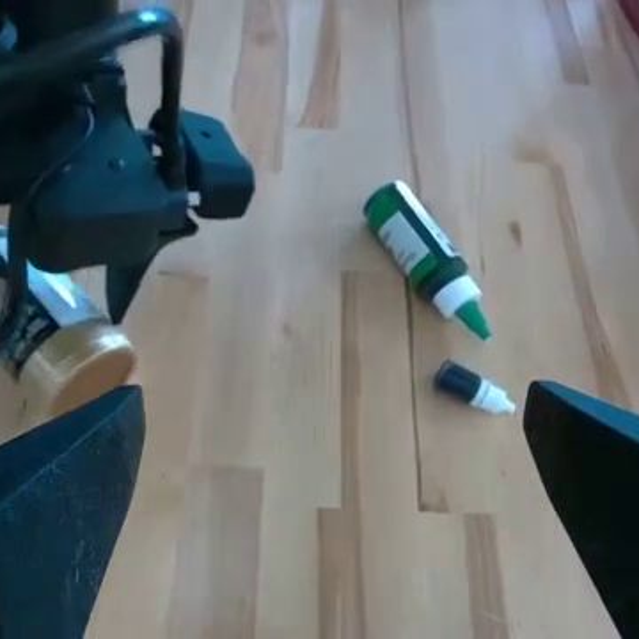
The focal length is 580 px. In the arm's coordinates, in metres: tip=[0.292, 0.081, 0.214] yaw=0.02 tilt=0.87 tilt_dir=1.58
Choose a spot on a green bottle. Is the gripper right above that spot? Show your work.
Green bottle: pixel (419, 249)
Spot straight below the gripper: (308, 557)
Offset right in the picture ≈ 0.070 m
Offset up in the picture ≈ 0.178 m
Picture right, in the arm's axes = (cos(yaw), sin(yaw)) = (cos(0.02), sin(0.02)) = (1.000, 0.020)
Picture up, in the arm's axes = (-sin(yaw), cos(yaw)) = (-0.020, 1.000)
Move = offset right × picture right + offset up × picture up = 0.070 × (1.000, 0.020) + 0.178 × (-0.020, 1.000) = (0.066, 0.179) m
New position = tip + move = (0.292, 0.081) + (0.066, 0.179) = (0.358, 0.260) m
Length of the move = √(0.066² + 0.179²) = 0.191 m
Lined up (within 0.02 m)? 0.191 ≥ 0.02, so no
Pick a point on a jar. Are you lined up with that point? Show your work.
Jar: pixel (61, 347)
Spot straight below the gripper: (308, 557)
Offset right in the picture ≈ -0.126 m
Offset up in the picture ≈ 0.091 m
Picture right, in the arm's axes = (cos(yaw), sin(yaw)) = (cos(0.02), sin(0.02)) = (1.000, 0.020)
Picture up, in the arm's axes = (-sin(yaw), cos(yaw)) = (-0.020, 1.000)
Move = offset right × picture right + offset up × picture up = -0.126 × (1.000, 0.020) + 0.091 × (-0.020, 1.000) = (-0.128, 0.088) m
New position = tip + move = (0.292, 0.081) + (-0.128, 0.088) = (0.164, 0.169) m
Length of the move = √((-0.128)² + 0.088²) = 0.155 m
Lined up (within 0.02 m)? 0.155 ≥ 0.02, so no
